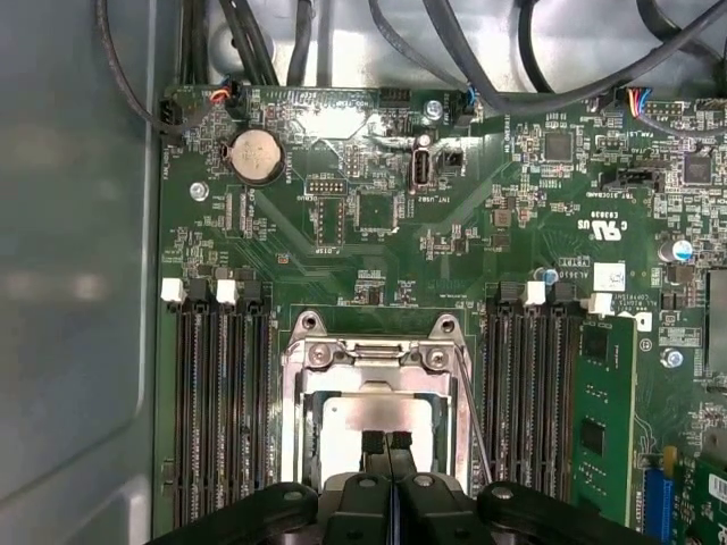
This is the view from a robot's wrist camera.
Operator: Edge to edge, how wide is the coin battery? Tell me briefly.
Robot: 0.8 in or so.
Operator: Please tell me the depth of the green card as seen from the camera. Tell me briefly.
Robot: Roughly 6.4 in.
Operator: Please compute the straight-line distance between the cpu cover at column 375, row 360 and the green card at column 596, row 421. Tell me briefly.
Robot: Around 3.3 in.
